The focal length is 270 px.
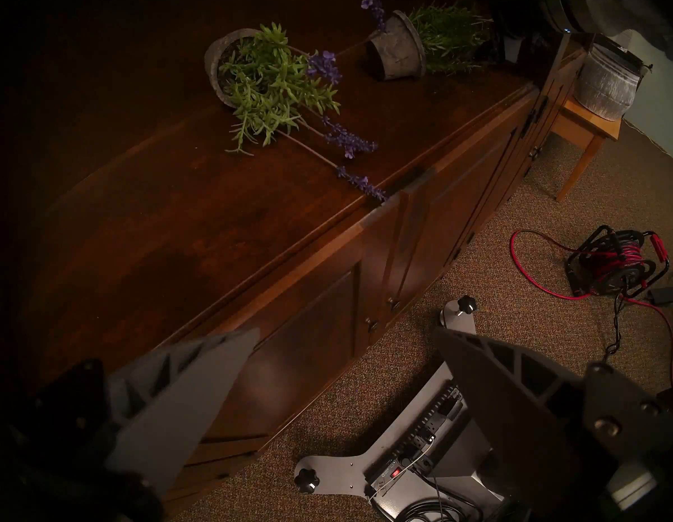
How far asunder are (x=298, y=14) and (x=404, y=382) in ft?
3.169

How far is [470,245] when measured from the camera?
111.9 centimetres

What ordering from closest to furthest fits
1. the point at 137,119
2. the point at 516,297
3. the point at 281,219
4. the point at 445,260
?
the point at 281,219 < the point at 137,119 < the point at 445,260 < the point at 516,297

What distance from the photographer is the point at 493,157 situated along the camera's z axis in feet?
1.472

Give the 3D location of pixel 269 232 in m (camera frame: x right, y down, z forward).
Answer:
(-0.059, -0.025, 0.241)

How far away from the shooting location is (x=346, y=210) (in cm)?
25.5

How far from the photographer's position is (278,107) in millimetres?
269

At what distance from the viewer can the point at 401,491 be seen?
2.033 ft

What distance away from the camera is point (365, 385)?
86.7 cm

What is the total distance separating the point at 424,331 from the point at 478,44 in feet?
2.779

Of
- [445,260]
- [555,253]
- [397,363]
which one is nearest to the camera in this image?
[445,260]

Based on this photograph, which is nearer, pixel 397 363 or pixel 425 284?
pixel 425 284

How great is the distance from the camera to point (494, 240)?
112.7 centimetres

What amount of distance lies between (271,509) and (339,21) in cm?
119.4

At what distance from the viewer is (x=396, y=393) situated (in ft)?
2.793

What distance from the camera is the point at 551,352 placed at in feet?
2.884

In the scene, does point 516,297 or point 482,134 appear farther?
point 516,297

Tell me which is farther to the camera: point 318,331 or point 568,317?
point 568,317

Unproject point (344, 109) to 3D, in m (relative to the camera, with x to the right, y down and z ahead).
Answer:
(0.010, -0.200, 0.344)

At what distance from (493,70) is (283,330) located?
0.544 meters

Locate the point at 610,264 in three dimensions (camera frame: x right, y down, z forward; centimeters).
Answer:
(103.2, 1.5, 83.6)

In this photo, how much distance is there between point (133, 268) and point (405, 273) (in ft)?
1.369

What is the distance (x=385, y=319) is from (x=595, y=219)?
137.8 centimetres
